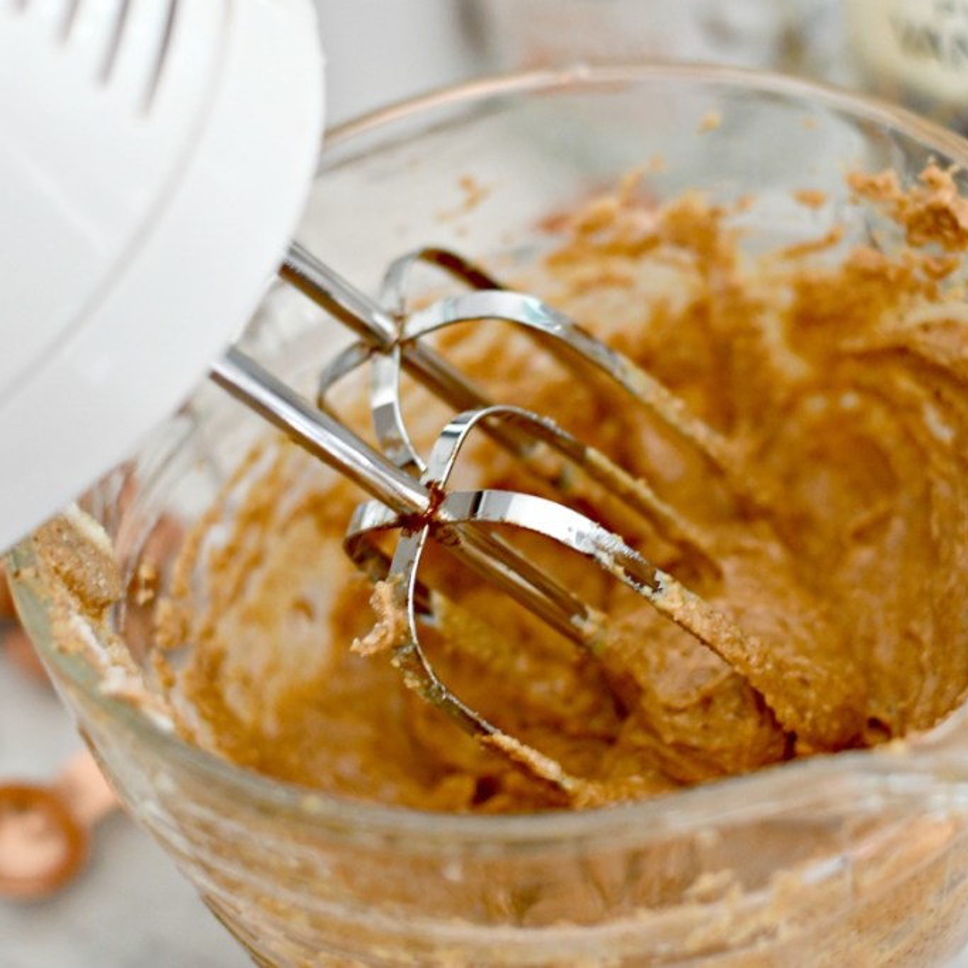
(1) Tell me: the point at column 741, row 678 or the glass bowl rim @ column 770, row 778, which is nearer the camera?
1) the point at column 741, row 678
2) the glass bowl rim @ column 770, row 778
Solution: 2
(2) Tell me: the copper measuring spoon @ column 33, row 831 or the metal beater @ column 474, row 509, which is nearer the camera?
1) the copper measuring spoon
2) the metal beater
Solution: 2
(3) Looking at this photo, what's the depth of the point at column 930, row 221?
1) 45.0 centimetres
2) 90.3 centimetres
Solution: 1
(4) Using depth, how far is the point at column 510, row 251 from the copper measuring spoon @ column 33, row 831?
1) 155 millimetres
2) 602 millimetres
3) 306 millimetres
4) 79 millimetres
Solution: 1
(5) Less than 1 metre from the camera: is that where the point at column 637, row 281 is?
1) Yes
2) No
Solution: 1
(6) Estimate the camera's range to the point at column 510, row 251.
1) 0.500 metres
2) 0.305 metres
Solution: 1
